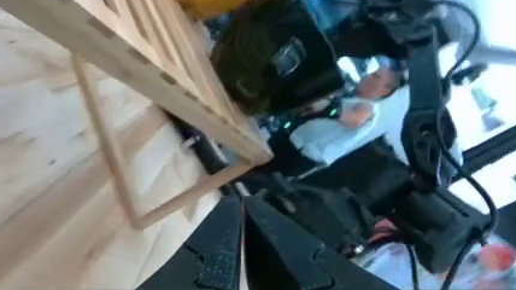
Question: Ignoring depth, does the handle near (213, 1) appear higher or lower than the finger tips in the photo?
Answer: The handle near (213, 1) is higher in the photo.

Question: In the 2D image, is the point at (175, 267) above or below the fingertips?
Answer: In the 2D image, the point at (175, 267) is below the fingertips.

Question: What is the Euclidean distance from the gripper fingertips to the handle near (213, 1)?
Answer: It measures 28.4 centimeters.

